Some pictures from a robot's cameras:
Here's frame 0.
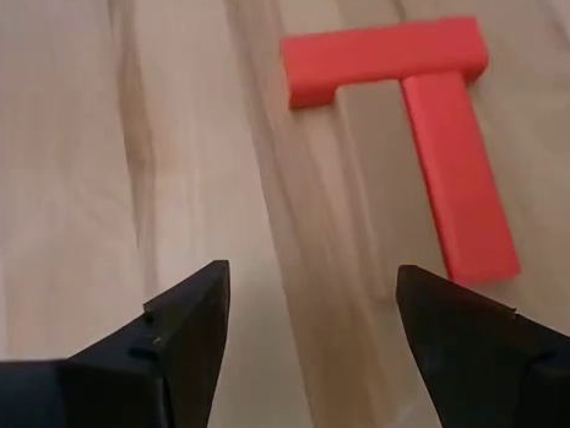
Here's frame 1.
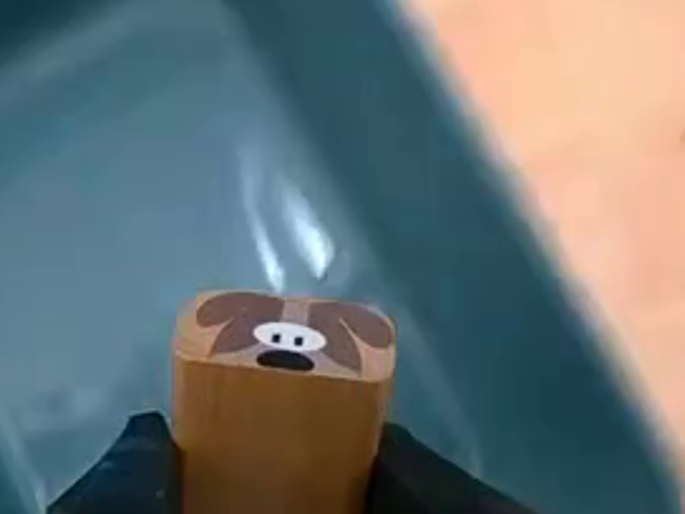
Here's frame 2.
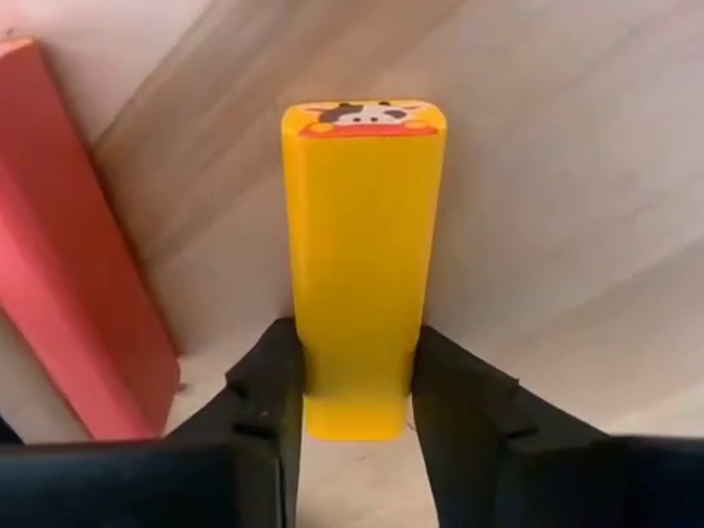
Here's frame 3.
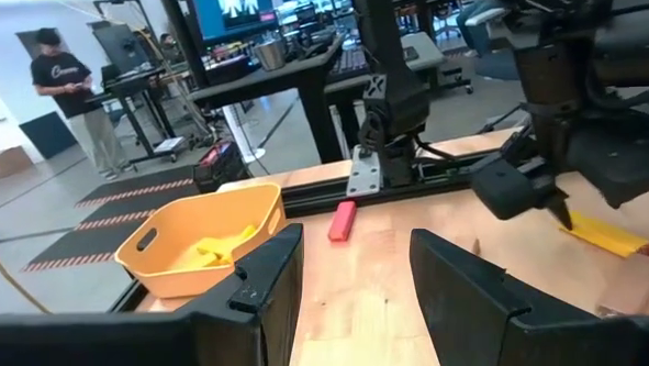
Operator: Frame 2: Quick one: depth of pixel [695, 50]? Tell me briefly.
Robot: About 8.3cm from the camera.
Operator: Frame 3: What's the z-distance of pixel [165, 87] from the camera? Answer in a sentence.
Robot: That's 439.4cm.
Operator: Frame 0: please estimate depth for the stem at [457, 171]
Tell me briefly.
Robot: About 13.8cm from the camera.
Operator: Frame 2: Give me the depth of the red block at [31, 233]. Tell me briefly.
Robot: 7.0cm.
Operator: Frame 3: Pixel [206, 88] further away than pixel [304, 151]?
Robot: no
